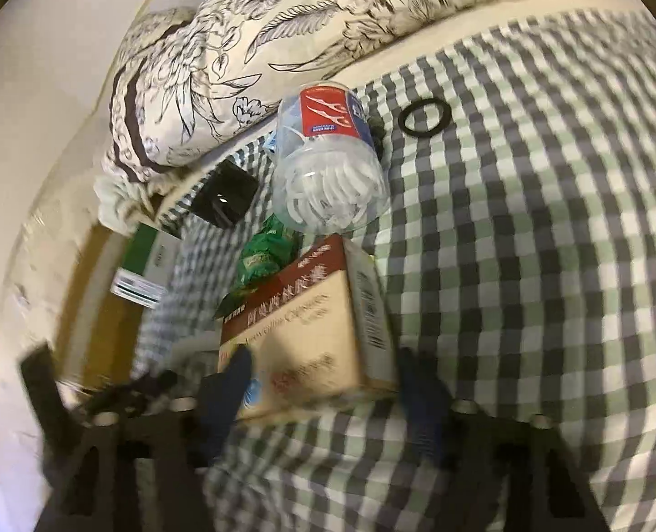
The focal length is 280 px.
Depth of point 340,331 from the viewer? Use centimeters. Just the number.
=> 10.2
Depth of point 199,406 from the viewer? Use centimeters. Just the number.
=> 7.3
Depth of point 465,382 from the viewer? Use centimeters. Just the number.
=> 9.4
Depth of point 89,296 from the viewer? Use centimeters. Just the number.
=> 32.3
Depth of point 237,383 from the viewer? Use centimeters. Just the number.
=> 8.9
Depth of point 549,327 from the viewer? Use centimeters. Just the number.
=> 8.0
